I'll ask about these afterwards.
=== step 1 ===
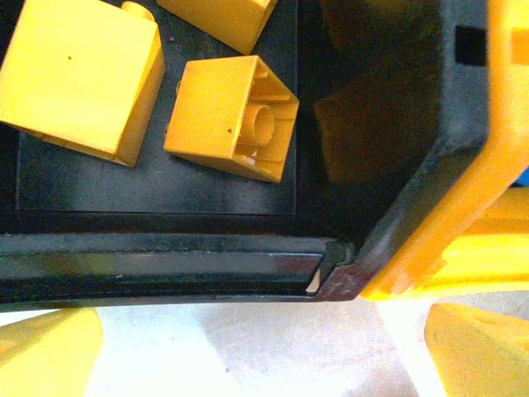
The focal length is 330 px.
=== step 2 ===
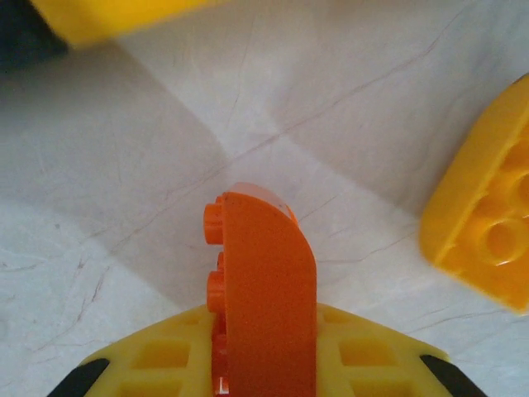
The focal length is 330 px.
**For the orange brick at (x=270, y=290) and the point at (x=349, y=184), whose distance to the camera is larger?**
point at (x=349, y=184)

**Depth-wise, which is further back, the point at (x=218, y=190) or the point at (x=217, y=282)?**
point at (x=218, y=190)

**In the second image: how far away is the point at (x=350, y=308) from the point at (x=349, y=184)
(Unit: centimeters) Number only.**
4.3

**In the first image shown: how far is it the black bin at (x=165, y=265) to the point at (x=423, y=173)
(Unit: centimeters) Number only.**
5.9

